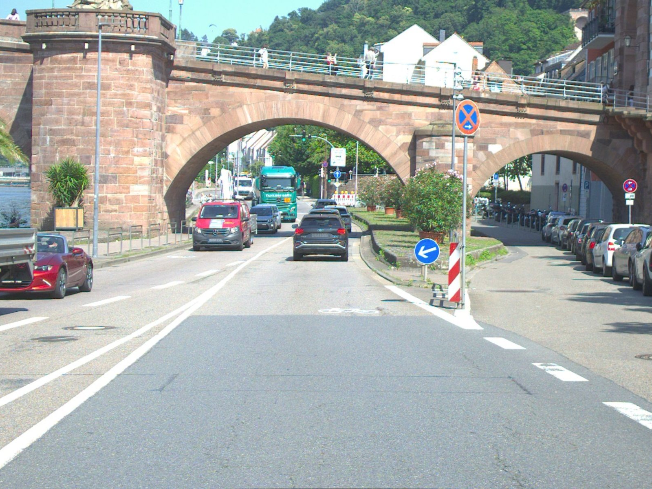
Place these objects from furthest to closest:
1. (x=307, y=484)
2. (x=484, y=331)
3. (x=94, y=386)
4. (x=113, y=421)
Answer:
(x=484, y=331)
(x=94, y=386)
(x=113, y=421)
(x=307, y=484)

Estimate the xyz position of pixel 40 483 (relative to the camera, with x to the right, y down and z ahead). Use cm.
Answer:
(-164, 136, 802)

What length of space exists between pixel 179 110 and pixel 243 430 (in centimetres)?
5607

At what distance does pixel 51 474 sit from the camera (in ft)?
27.3

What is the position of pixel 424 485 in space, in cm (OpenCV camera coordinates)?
(57, 138, 804)

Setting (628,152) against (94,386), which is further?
(628,152)

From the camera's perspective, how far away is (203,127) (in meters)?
65.3

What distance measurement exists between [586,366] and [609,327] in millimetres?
5188

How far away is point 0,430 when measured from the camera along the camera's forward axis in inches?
394

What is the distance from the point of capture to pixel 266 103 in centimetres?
6508

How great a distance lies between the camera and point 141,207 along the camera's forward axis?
60.8m

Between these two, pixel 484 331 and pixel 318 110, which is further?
pixel 318 110

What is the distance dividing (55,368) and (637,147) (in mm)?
53282

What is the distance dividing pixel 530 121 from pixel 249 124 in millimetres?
13053

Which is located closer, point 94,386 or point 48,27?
point 94,386

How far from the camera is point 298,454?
352 inches

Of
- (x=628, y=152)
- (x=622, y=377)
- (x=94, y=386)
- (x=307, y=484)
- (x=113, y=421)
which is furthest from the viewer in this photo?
(x=628, y=152)

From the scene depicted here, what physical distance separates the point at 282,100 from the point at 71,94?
33.2 feet

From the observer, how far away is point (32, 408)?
438 inches

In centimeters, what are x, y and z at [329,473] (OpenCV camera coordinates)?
(2, 137, 839)

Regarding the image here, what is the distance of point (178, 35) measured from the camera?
63468 mm

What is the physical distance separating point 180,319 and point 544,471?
1275 cm

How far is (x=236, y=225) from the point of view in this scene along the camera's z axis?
53333 millimetres
